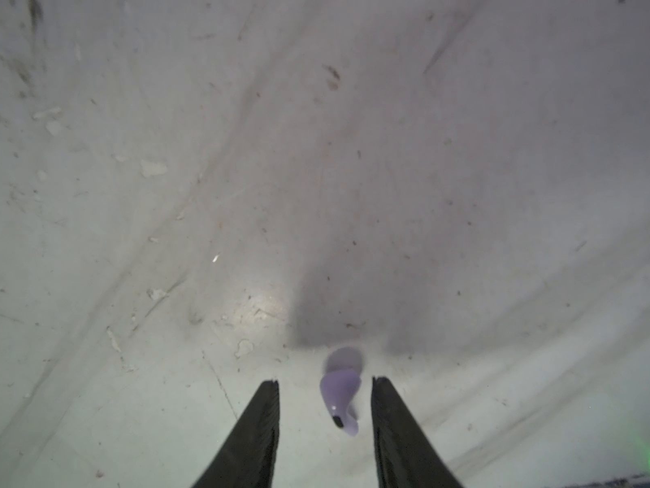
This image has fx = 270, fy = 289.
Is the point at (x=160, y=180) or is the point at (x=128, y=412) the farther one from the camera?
The point at (x=128, y=412)
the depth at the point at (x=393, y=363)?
11.1 centimeters
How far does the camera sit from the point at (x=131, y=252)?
10.5 centimeters
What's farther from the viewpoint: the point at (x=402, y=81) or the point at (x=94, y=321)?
The point at (x=94, y=321)
